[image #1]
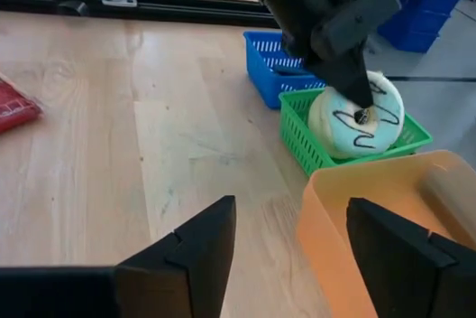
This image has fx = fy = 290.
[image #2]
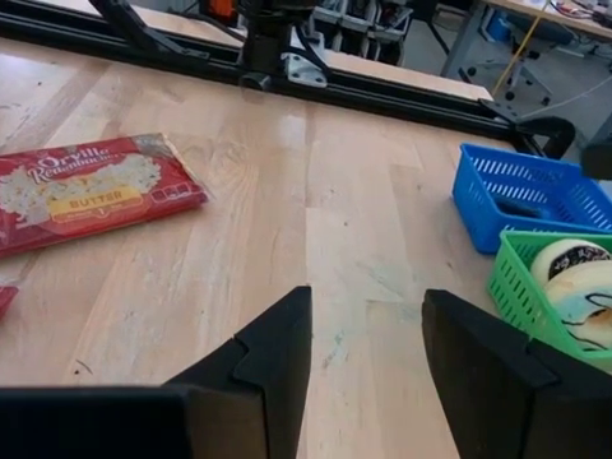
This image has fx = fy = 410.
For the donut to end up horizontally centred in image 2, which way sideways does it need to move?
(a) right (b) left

b

